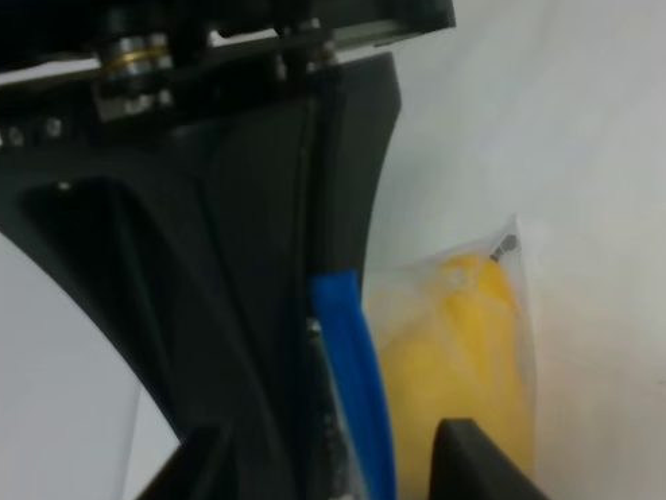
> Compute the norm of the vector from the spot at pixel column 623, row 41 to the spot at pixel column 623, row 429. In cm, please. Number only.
11.5
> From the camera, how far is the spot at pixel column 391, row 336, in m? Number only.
0.207
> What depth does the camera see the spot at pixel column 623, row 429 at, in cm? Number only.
23.1
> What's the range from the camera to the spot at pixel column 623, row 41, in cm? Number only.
25.3
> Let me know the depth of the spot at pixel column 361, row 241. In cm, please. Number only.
11.9
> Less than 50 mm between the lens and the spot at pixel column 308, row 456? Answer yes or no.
No
